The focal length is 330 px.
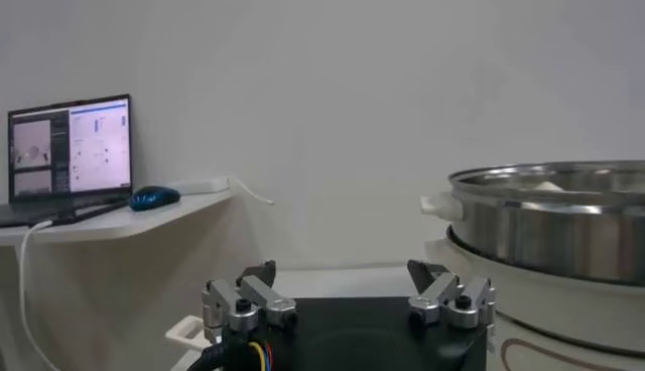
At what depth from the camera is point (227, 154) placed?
2.475 feet

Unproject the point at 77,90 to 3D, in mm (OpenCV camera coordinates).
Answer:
(-597, -236, 787)

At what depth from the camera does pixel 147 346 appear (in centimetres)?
87.2

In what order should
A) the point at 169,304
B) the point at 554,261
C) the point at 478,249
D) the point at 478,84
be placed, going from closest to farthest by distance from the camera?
the point at 554,261 < the point at 478,249 < the point at 478,84 < the point at 169,304

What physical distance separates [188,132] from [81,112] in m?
0.267

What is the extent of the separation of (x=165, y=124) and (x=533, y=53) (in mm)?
788

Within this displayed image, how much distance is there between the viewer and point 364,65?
0.677 meters

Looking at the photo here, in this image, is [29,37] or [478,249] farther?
[29,37]

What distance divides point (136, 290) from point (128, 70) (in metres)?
0.546

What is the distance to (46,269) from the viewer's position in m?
0.881

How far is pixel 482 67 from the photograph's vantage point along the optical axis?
64.3cm

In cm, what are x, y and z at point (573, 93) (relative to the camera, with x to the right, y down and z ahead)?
(47.4, -18.1, 62.4)

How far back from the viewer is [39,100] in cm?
80.7

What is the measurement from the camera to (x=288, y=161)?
0.736 metres

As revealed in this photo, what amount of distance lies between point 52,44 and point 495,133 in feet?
3.360

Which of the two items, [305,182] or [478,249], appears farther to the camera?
[305,182]

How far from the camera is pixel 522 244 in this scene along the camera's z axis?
0.289m

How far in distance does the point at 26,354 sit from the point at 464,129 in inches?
47.86

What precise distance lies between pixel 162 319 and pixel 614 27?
1164mm

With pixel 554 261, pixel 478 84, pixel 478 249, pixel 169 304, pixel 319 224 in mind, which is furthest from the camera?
pixel 169 304

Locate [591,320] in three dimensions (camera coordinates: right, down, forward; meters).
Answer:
(0.218, 0.108, 0.269)

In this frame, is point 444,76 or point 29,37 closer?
point 444,76

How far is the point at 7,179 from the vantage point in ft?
2.730
